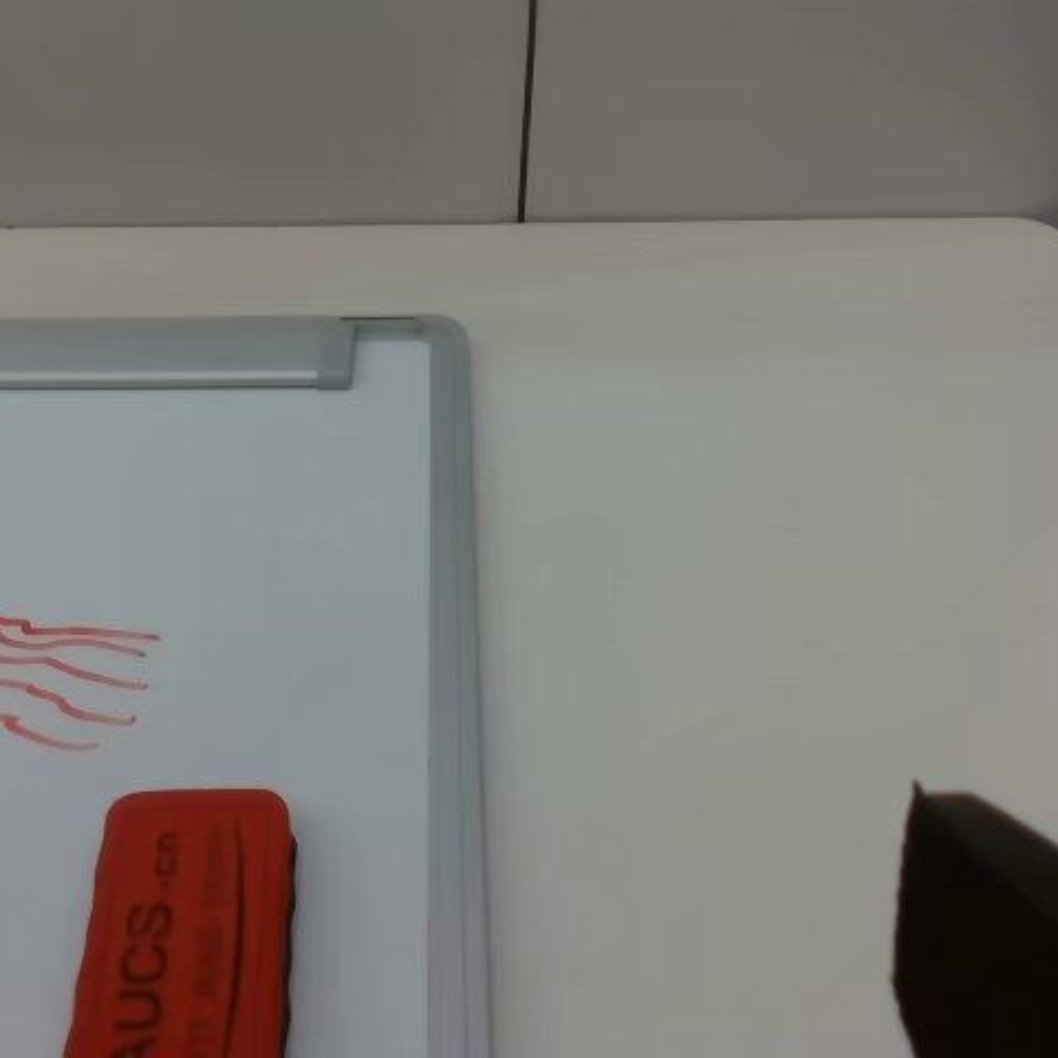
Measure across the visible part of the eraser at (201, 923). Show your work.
Real size ≈ 5.5 cm
Endpoints: (89, 923), (289, 923)
Size in the image = 289 - 89 = 200 px
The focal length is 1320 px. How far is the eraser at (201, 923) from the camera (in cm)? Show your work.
Distance = focal length · real size / size in the image = 1320 · 5.5 / 200 = 36.3 cm
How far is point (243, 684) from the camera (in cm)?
46.4
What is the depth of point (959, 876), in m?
0.11
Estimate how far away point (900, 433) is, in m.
0.55
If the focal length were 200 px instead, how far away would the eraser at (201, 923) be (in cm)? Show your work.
Distance = focal length · real size / size in the image = 200 · 5.5 / 200 = 5.5 cm
